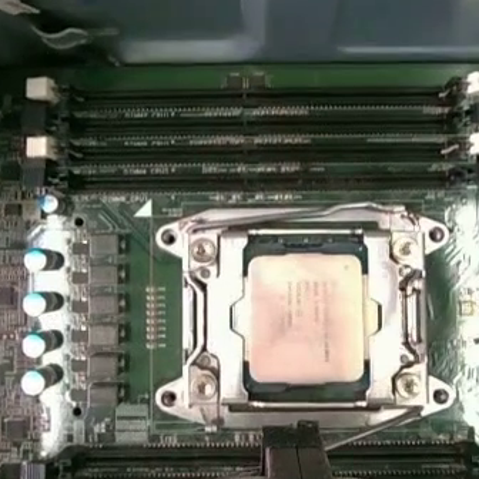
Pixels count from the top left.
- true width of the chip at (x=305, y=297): 4.1 centimeters
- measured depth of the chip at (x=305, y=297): 19.0 centimeters
